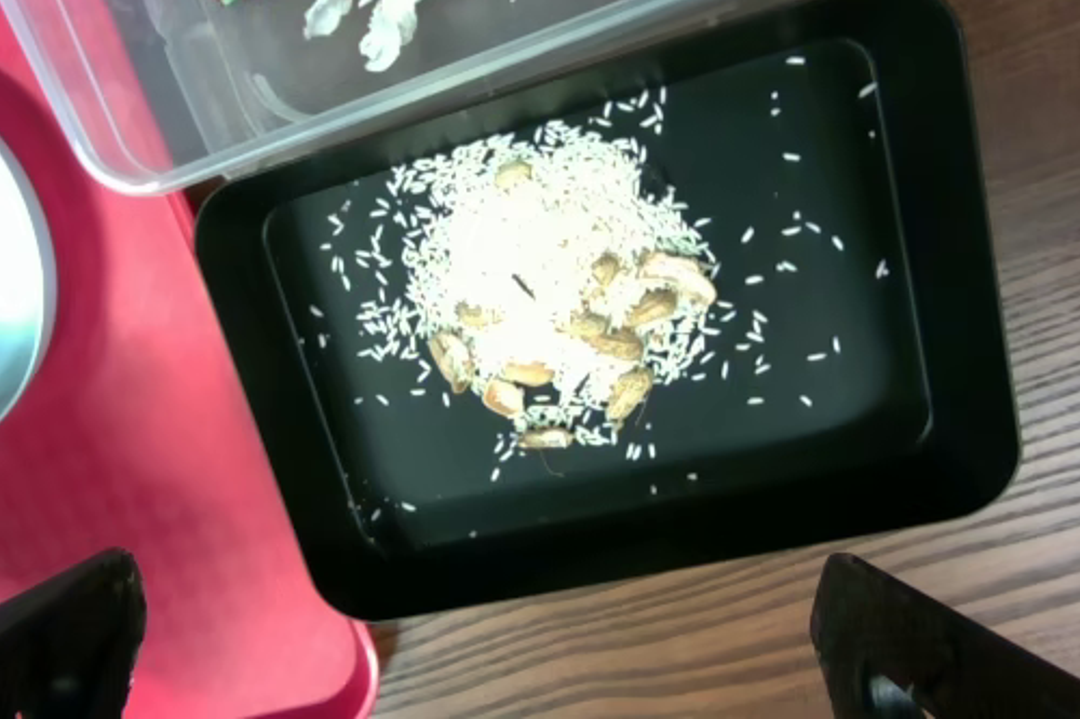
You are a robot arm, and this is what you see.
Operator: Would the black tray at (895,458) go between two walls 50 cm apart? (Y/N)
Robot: Y
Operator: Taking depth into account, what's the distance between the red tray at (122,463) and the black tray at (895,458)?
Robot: 34 cm
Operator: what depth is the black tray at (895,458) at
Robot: 28 cm
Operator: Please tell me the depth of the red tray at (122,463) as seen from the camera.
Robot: 33 cm
